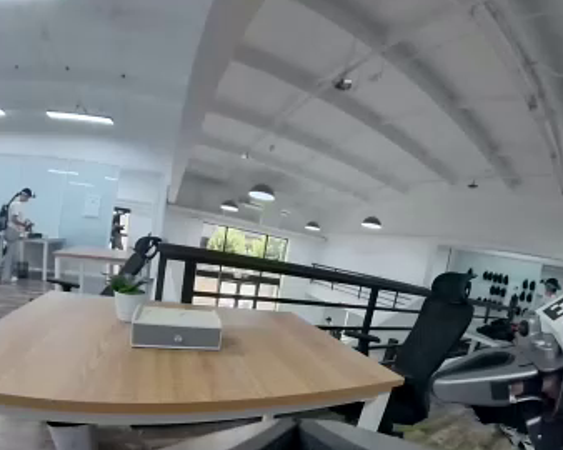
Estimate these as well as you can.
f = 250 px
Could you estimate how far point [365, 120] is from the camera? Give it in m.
4.46 metres
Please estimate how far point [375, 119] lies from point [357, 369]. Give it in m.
4.77 metres
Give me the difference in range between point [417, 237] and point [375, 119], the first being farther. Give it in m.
1.44 metres
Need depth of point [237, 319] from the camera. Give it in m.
1.02 metres
